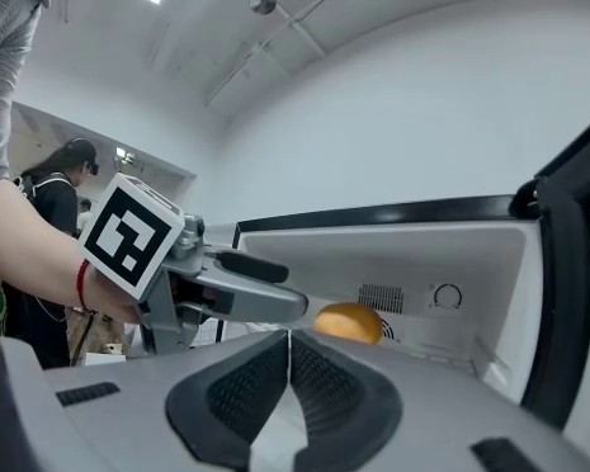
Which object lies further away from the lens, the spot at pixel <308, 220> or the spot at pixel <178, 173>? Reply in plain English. The spot at pixel <178, 173>, by depth.
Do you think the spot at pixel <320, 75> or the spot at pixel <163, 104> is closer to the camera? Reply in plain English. That's the spot at pixel <320, 75>.
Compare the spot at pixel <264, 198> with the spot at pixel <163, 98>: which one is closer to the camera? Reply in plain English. The spot at pixel <264, 198> is nearer.
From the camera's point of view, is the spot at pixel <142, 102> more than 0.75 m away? Yes
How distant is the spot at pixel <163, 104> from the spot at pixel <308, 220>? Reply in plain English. Looks like 2.82 m.
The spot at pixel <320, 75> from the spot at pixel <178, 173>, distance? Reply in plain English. About 1.96 m apart.
